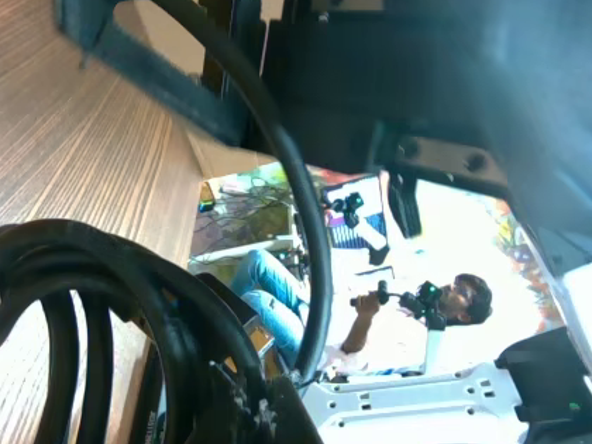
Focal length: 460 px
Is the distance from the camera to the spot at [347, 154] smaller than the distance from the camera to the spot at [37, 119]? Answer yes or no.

yes

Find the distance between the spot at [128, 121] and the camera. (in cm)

around 57.3 cm

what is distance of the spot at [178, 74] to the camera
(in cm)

around 13.3 cm

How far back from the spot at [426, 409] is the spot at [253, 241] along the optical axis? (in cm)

around 205.8 cm

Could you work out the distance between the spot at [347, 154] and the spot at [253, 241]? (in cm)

around 233.4 cm

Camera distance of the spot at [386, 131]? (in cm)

around 14.7 cm

